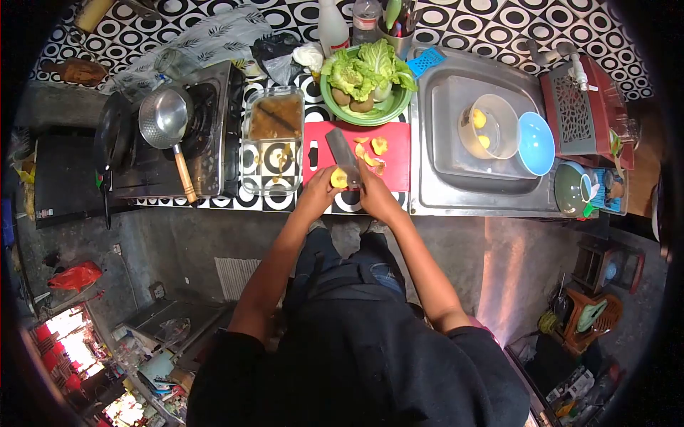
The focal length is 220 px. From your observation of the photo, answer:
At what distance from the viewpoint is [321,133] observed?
551 mm

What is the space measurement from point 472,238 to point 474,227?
88mm

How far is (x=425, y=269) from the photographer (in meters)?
0.386

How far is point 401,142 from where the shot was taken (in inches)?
21.32

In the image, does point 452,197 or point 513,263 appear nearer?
point 452,197

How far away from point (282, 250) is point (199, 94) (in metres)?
0.488

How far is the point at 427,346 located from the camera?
237mm

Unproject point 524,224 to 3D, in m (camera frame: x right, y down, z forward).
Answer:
(1.483, 0.143, 1.301)

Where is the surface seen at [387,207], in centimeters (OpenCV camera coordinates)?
(9.5, 0.1, 43.7)

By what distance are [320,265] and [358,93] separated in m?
0.471

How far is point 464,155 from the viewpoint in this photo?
1.619ft

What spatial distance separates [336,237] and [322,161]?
0.892 meters

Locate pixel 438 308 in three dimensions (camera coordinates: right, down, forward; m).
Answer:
(0.193, 0.201, 0.367)

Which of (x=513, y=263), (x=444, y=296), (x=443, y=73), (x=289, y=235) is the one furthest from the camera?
(x=513, y=263)

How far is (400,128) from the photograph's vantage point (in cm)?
53.6

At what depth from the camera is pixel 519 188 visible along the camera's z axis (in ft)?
1.699

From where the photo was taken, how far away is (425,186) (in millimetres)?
548

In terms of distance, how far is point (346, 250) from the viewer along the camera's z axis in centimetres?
142.1

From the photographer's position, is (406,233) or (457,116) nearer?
(406,233)

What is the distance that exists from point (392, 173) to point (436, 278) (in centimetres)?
28.9

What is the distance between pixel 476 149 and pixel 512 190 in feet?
0.773

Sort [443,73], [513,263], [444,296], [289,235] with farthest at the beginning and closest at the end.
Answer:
[513,263], [443,73], [289,235], [444,296]

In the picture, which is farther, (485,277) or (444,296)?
(485,277)
